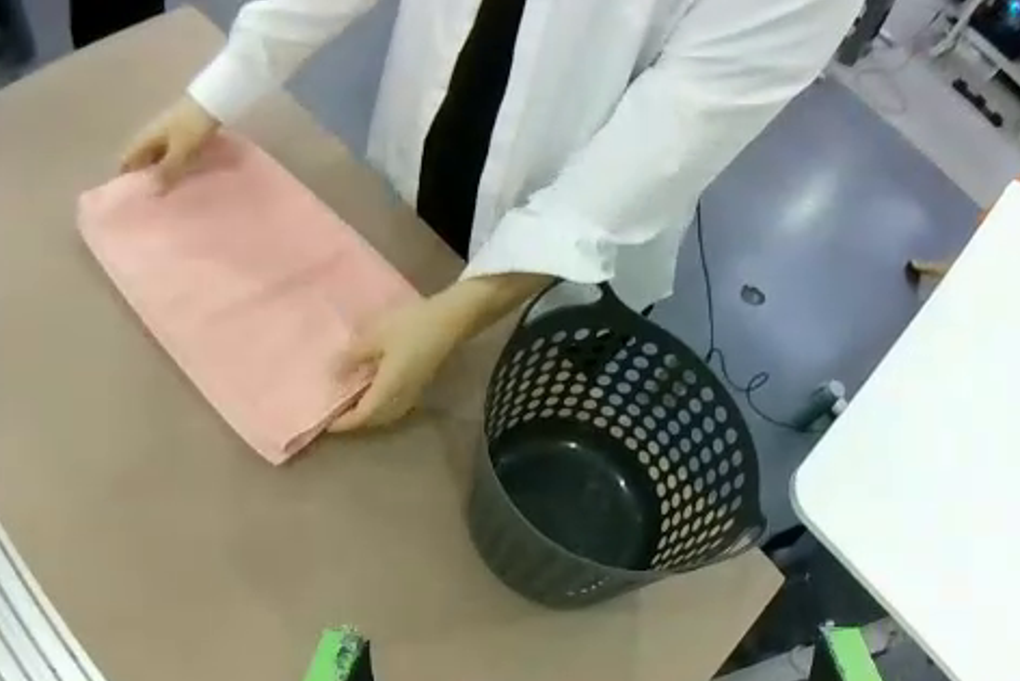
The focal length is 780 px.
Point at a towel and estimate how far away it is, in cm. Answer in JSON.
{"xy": [247, 279], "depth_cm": 78.9}
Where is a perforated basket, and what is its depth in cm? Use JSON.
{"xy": [616, 465], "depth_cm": 83.3}
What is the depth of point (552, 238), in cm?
69.1
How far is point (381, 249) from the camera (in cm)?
87.7
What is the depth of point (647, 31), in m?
0.623
